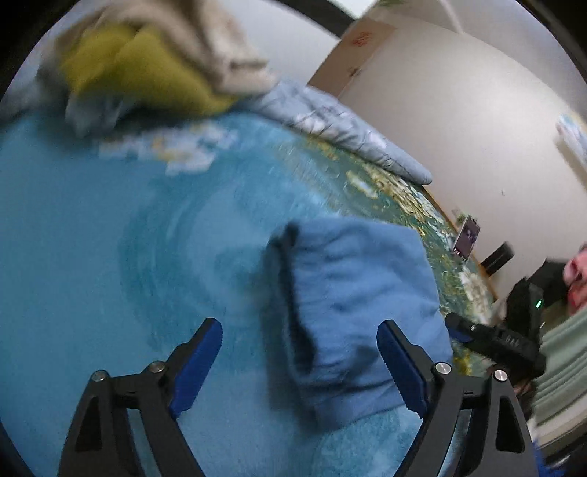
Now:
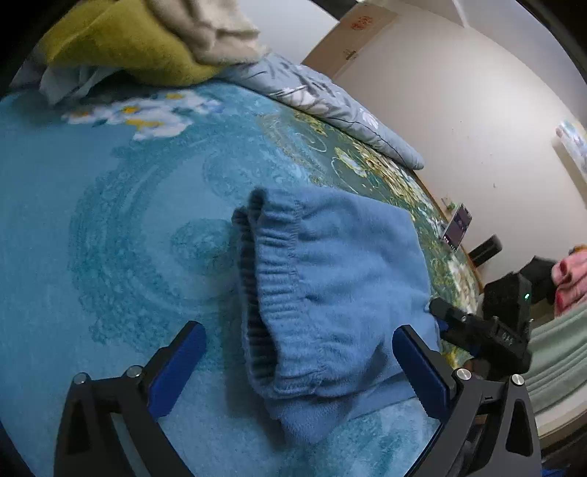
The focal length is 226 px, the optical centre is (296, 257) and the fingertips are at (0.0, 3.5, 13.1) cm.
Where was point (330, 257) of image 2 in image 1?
[350, 273]
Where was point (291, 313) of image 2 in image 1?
[322, 319]
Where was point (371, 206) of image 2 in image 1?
[382, 229]
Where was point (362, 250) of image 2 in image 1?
[376, 267]
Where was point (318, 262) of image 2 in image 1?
[341, 278]
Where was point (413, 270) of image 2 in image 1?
[422, 283]
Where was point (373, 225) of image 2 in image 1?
[385, 245]
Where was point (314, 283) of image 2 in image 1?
[339, 295]
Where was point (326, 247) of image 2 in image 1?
[347, 266]
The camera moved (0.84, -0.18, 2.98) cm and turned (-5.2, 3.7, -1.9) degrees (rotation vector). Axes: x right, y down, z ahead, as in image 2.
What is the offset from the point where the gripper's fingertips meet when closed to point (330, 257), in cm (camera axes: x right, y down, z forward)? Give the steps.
Match in image 1: (350, 273)
Lens distortion: small
With the camera's turn undone = (350, 273) rotated by (5.2, -3.7, 1.9) degrees = (334, 254)
Shift in x = 334 - 330 = 4 px, too small to triangulate
Depth by eye: about 13.1 cm
Right of the camera = (x - centre x) * depth / focal length = (330 - 296) * 13.1 / 226 = 2.0 cm
Down from the camera = (y - centre y) * depth / focal length = (257 - 257) * 13.1 / 226 = 0.0 cm
Offset = (right, down, depth) - fingertips = (2.0, 0.0, 13.1) - (0.0, 3.5, 13.1) = (2.0, -3.5, 0.0) cm
Would closing now pinch that exact spot? no
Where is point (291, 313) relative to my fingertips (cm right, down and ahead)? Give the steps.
Match in image 1: (322, 319)
Lens distortion: too large to triangulate
Depth by eye: about 10.1 cm
Right of the camera = (x - centre x) * depth / focal length = (291 - 296) * 10.1 / 226 = -0.2 cm
Down from the camera = (y - centre y) * depth / focal length = (313 - 257) * 10.1 / 226 = 2.5 cm
Offset = (right, down, depth) - fingertips = (-0.2, 2.5, 10.1) - (0.0, 3.5, 13.1) = (-0.2, -1.0, -3.0) cm
Would closing now pinch that exact spot? maybe
